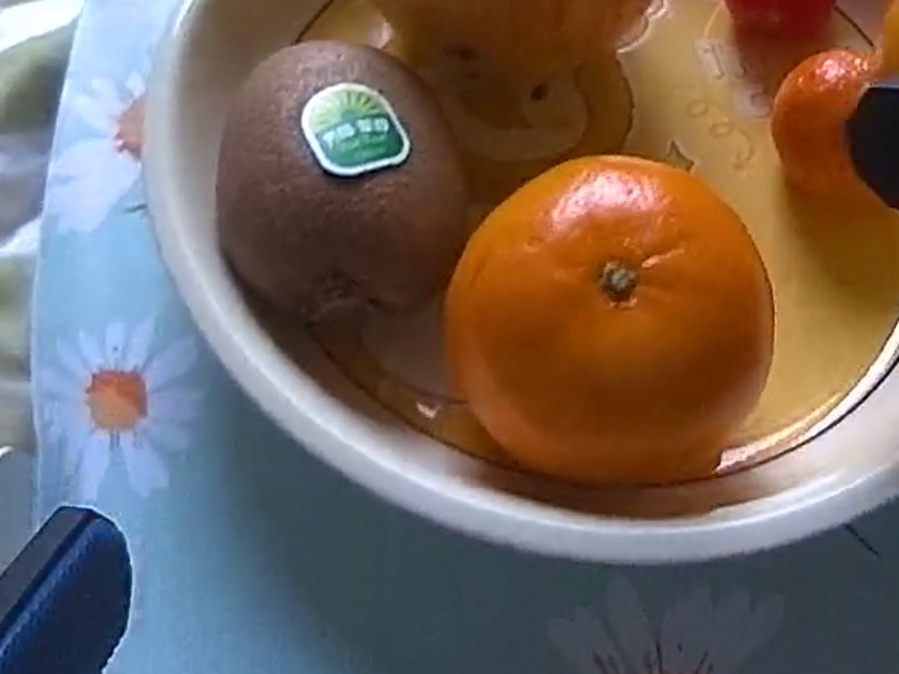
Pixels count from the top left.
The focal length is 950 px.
Is the kiwi to the left or right of the large orange at <611, 310> in the image? Format: JSON
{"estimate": "left"}
To be placed on the large orange at <611, 310>, does the kiwi have to go down or up in the frame? Format: JSON
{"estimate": "down"}
I'm curious, is the large orange at <611, 310> narrower than 0.03 m? Format: JSON
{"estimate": false}
Looking at this image, is the kiwi narrow enough for a gripper whose fingers open to 0.02 m? Format: JSON
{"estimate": false}
